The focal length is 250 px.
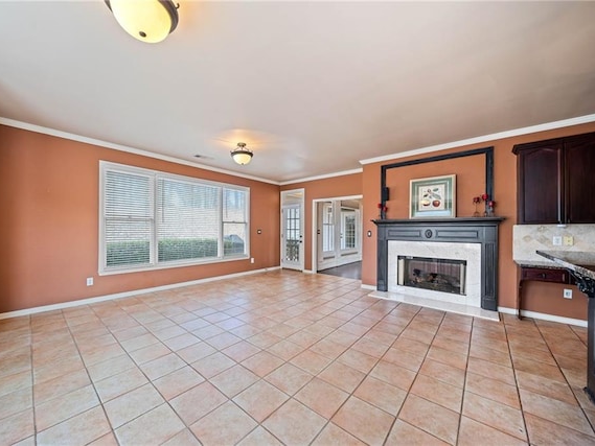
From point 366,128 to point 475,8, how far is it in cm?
189

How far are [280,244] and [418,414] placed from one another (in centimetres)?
593

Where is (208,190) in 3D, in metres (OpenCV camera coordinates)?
(-2.05, -0.74, 5.58)

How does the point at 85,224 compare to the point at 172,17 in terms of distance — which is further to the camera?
the point at 85,224

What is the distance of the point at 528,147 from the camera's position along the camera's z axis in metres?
3.39

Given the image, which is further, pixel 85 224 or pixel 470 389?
pixel 85 224

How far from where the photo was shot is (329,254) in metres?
7.77

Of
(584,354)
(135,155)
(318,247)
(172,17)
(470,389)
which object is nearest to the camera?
(172,17)

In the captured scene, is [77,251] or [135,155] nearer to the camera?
[77,251]

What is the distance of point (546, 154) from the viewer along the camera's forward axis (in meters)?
3.28

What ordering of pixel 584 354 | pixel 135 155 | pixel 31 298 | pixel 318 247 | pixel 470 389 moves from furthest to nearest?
pixel 318 247
pixel 135 155
pixel 31 298
pixel 584 354
pixel 470 389

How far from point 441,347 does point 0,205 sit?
223 inches

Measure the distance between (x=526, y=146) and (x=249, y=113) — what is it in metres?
3.64

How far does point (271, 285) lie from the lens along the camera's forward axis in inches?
207

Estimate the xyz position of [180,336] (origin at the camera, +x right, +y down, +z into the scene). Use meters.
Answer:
(-1.35, 1.30, 2.77)

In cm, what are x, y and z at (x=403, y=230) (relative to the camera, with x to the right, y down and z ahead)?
(189, 13, 458)

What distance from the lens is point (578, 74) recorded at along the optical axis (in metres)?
2.37

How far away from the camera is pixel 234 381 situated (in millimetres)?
1996

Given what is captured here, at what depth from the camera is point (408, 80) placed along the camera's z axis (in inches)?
94.0

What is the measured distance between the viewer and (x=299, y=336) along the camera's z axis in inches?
111

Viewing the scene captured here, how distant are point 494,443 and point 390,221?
3456 millimetres

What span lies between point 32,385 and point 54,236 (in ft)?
8.15

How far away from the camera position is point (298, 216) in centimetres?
718
